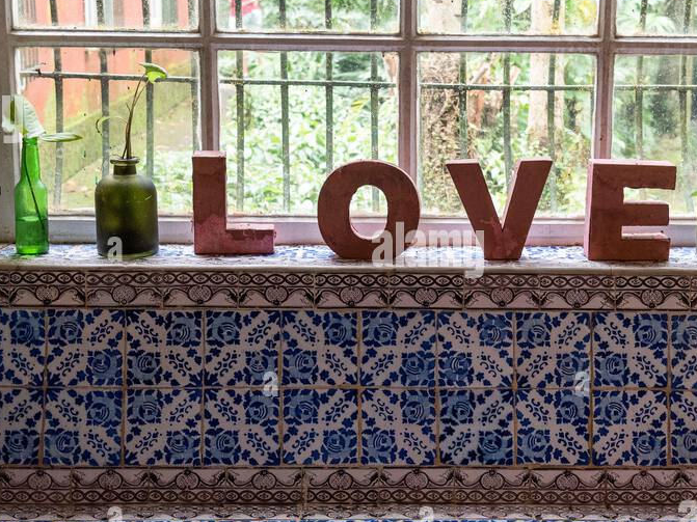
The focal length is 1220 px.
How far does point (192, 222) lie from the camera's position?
2.84m

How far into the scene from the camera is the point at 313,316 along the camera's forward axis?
8.65 feet

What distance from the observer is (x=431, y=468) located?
2606 millimetres

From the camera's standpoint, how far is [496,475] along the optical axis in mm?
2601

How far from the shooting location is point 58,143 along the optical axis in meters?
2.95

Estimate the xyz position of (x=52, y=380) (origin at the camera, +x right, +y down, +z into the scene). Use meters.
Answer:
(-0.63, 0.26, 2.64)

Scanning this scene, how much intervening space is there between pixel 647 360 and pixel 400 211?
643mm

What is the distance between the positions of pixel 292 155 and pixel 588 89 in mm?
716

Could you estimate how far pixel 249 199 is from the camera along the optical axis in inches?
116

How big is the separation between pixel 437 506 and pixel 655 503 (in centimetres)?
47

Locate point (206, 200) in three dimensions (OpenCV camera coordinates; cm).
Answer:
(-32, -14, 278)

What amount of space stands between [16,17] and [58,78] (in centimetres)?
17

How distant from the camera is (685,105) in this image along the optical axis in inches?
112

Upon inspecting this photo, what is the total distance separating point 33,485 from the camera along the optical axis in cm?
263

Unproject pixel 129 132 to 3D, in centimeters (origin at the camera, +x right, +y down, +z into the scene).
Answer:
(-51, -30, 287)

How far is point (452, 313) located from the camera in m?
2.62

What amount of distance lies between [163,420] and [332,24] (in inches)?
39.2

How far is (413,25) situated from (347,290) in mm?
664
